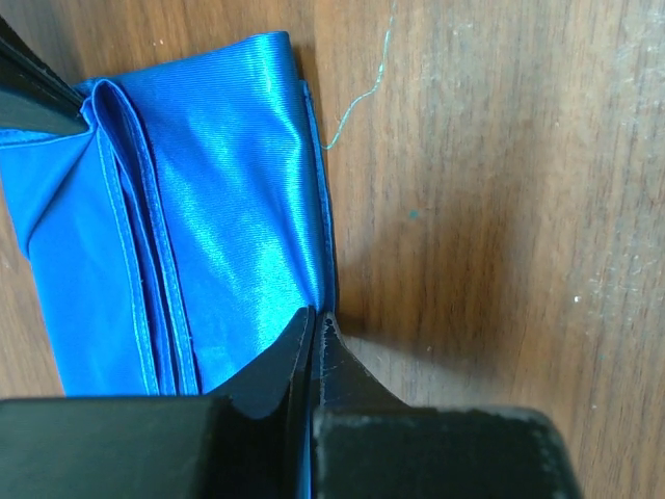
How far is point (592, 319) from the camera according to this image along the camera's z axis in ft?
0.379

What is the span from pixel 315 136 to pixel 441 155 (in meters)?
0.041

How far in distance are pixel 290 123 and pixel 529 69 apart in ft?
0.230

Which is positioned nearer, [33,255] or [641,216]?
[641,216]

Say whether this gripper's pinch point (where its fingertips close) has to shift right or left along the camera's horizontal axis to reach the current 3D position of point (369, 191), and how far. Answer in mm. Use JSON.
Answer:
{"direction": "right", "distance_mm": 18}

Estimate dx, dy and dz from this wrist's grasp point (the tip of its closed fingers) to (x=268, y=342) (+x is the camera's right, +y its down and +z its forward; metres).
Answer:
(-0.019, 0.010, 0.009)

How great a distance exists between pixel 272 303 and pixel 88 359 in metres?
0.121

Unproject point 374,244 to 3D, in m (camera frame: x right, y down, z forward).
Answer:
(0.012, -0.003, 0.138)

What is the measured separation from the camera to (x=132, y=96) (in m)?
0.152

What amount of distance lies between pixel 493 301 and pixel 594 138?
0.053m

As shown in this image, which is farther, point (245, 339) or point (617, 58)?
point (245, 339)

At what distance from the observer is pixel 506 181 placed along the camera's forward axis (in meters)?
0.115

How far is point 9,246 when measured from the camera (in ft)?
0.767

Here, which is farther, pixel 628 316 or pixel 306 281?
pixel 306 281

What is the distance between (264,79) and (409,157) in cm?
5.2

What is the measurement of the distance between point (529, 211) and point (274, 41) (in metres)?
0.091

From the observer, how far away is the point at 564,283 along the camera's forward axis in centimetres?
11.6

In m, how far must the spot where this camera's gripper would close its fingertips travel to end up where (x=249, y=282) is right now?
0.029

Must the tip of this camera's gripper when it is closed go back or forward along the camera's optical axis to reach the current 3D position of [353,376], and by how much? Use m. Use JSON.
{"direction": "back", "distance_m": 0.062}

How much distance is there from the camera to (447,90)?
0.115 m

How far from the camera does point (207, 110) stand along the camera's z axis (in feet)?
0.463

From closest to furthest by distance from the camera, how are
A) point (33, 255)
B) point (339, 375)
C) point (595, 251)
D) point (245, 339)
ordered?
point (339, 375)
point (595, 251)
point (245, 339)
point (33, 255)

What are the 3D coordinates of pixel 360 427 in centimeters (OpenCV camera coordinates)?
(0.2, 1.4, 3.2)

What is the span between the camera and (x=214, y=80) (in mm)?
136

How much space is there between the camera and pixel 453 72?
113mm

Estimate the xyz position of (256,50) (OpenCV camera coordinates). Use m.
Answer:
(-0.026, -0.063, 0.125)

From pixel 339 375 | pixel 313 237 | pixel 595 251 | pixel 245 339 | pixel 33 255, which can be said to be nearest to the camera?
pixel 339 375
